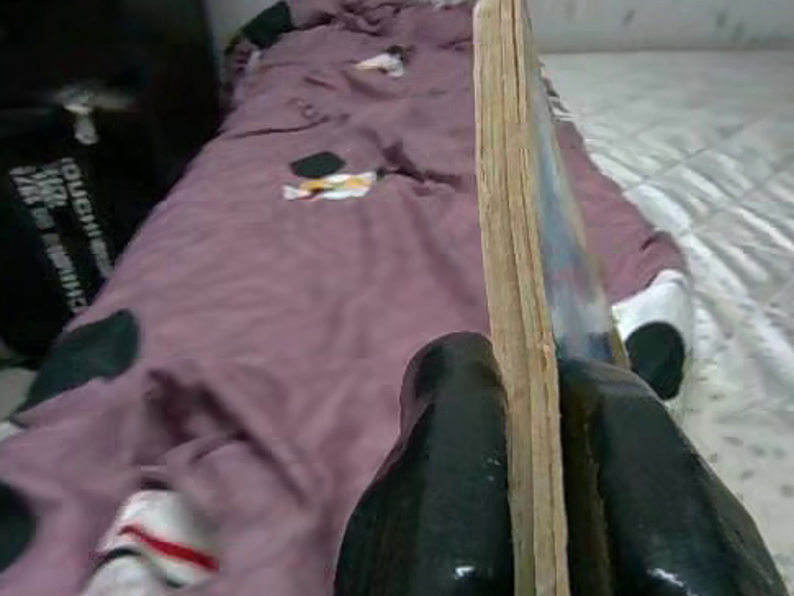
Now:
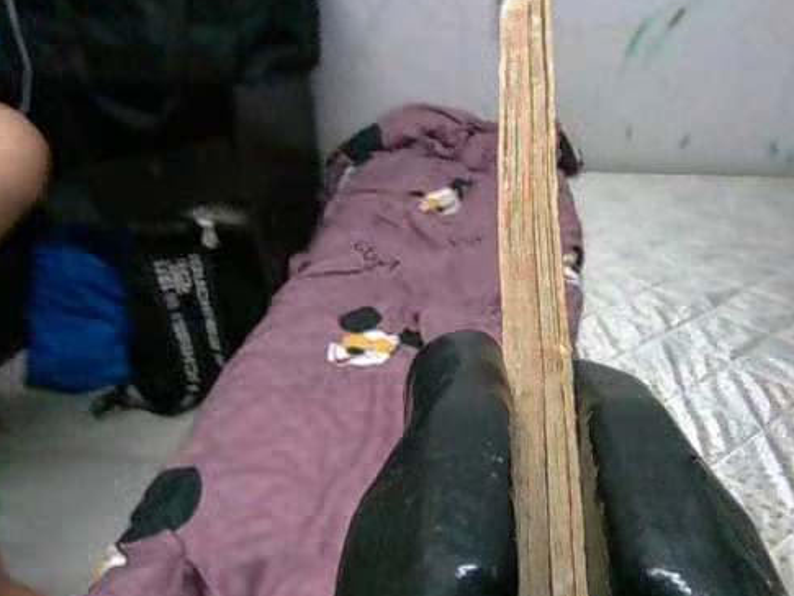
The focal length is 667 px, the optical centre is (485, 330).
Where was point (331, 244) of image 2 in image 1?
[254, 109]
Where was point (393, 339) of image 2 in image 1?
[368, 176]
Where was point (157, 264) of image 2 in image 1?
[17, 172]
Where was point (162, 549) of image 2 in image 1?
[95, 399]
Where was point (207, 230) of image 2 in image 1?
[81, 119]
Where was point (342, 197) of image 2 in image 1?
[254, 76]
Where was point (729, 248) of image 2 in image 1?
[714, 96]
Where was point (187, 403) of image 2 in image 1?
hidden
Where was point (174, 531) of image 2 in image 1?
[109, 380]
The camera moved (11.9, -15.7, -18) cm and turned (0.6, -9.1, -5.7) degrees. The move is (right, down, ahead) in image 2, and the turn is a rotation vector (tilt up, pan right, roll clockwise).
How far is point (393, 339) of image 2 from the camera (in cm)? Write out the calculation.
Match in image 1: (368, 176)
Lens distortion: small
Corrected for the turn = (368, 176) rotated by (-0.6, 9.1, 5.7) degrees = (490, 180)
Parallax in y = 180 - 339 = -159 px
Pixels from centre = 180 - 330 = -150 px
Depth = (focal length * move down - pixels from centre * move ahead) / parallax = (667 * (-15.7) - (-150) * (-18)) / (-159) = (-10471.9 - 2700) / (-159) = -13171.9 / (-159) = 82.8 cm
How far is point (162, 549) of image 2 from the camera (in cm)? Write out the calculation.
Match in image 1: (95, 399)
Lens distortion: small
Corrected for the turn = (95, 399) rotated by (-0.6, 9.1, 5.7) degrees = (221, 369)
Parallax in y = 369 - 549 = -180 px
Pixels from centre = 369 - 330 = 39 px
Depth = (focal length * move down - pixels from centre * move ahead) / parallax = (667 * (-15.7) - 39 * (-18)) / (-180) = (-10471.9 - (-702)) / (-180) = -9769.9 / (-180) = 54.3 cm
